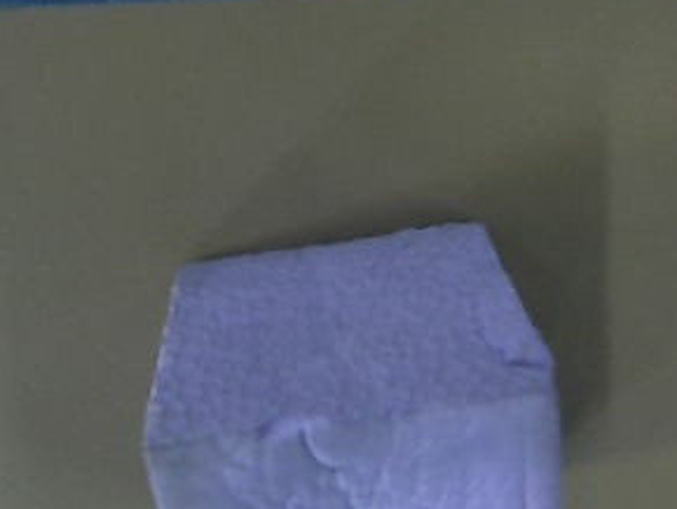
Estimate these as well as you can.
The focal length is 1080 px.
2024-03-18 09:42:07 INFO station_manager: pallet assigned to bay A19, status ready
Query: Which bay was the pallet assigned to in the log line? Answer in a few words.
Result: Bay A19
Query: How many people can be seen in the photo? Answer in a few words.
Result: None
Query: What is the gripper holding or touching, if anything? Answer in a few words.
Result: No gripper is visible
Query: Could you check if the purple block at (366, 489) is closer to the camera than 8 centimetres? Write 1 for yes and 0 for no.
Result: 0
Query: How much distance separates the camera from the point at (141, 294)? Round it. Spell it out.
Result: Twenty-one centimetres.
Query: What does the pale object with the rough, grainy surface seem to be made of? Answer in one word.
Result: Foam
